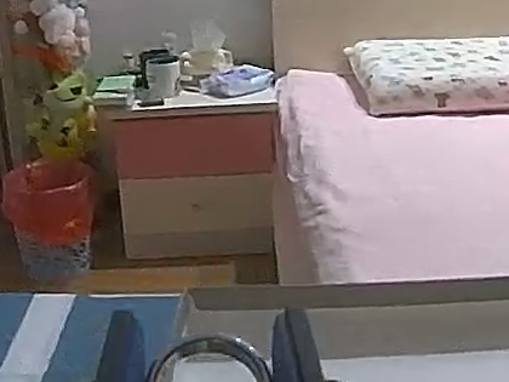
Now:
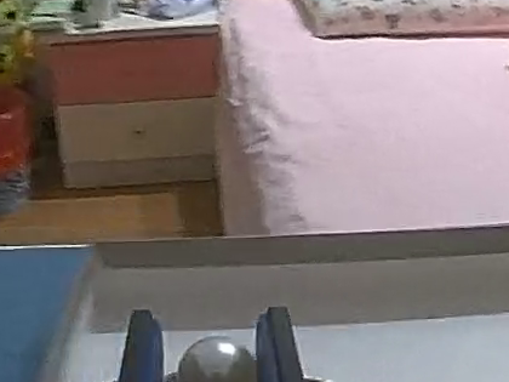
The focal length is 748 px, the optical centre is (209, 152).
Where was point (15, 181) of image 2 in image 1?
[78, 250]
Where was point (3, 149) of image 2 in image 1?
[66, 219]
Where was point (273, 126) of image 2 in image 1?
[329, 201]
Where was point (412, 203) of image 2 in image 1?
[459, 271]
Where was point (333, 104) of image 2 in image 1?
[386, 179]
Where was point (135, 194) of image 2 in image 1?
[193, 265]
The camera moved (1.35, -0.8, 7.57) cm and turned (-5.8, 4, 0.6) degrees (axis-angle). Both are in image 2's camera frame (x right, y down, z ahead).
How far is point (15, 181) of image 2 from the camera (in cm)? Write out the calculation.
Same point in image 1: (78, 250)
Lens distortion: too large to triangulate
Estimated depth ≈ 193.0 cm
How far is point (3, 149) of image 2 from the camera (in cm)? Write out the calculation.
Same point in image 1: (66, 219)
Lens distortion: too large to triangulate
Estimated depth ≈ 187.7 cm
